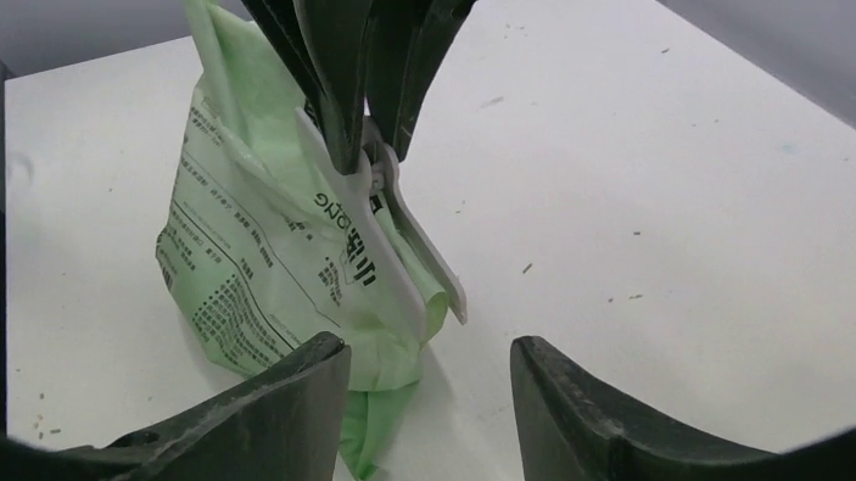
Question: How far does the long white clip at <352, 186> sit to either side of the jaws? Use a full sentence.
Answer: To line the gripper up with the long white clip at <352, 186>, it needs to move 3.2 centimeters to the left.

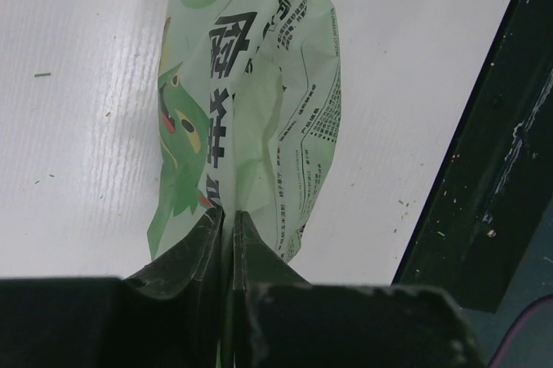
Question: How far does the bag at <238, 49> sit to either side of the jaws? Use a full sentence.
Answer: To line the gripper up with the bag at <238, 49>, it needs to move 0.3 centimeters to the right.

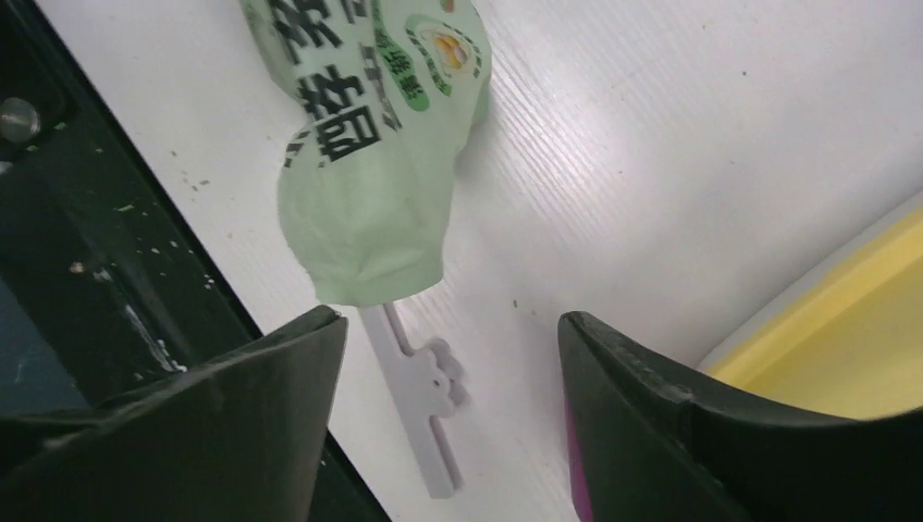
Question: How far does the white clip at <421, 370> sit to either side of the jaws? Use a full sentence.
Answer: To line the gripper up with the white clip at <421, 370>, it needs to move 2.1 centimeters to the left.

